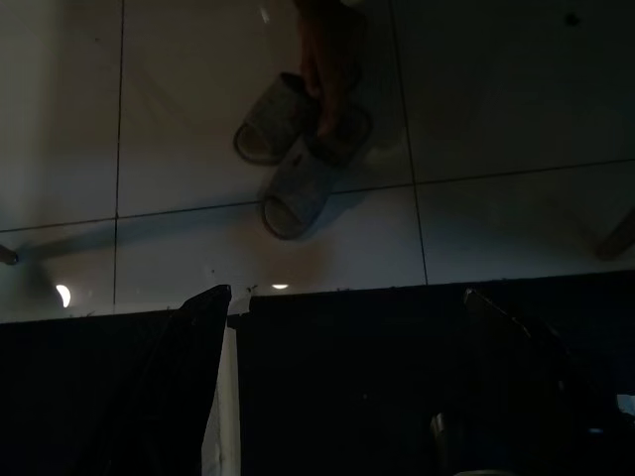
<question>camera to point (431,297) distance pls
Reply in plain English.</question>
<answer>Roughly 642 millimetres from the viewpoint.</answer>
<question>what is distance between point (393,192) and point (396,51)
Reply in plain English.</question>
<answer>About 274 millimetres, straight-line.</answer>
<question>I'd like the distance from the camera to point (239,330). Reply in plain English.</question>
<answer>Roughly 661 millimetres.</answer>
<question>Calculate the distance from point (239,330) to point (95,208). Reply in plain English.</question>
<answer>They're about 351 millimetres apart.</answer>
<question>What's the depth of point (95,208) in this frame? Reply in plain English.</question>
<answer>Depth: 733 millimetres.</answer>
<question>Depth-wise, which is further back, point (29,237) or point (333,380)? Reply in plain English.</question>
<answer>Point (29,237) is further.</answer>
<question>Is point (396,51) out past 1400 millimetres from the camera? Yes or no?</question>
<answer>no</answer>
<question>depth from camera for point (393,192)
Reply in plain English.</question>
<answer>Its depth is about 685 millimetres.</answer>
